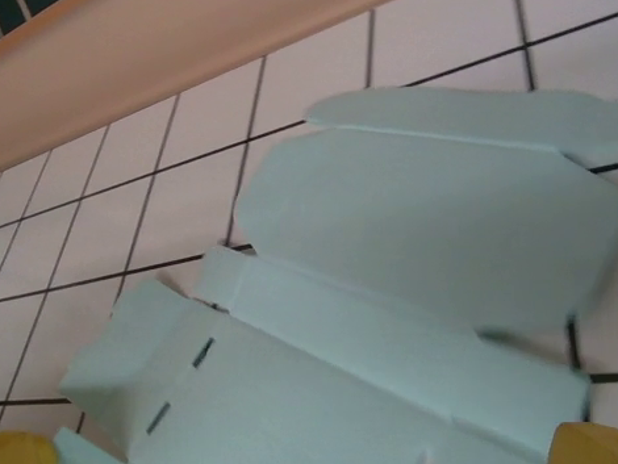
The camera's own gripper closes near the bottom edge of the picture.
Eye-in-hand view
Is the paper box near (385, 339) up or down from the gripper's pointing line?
down
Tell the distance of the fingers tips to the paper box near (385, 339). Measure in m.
0.175
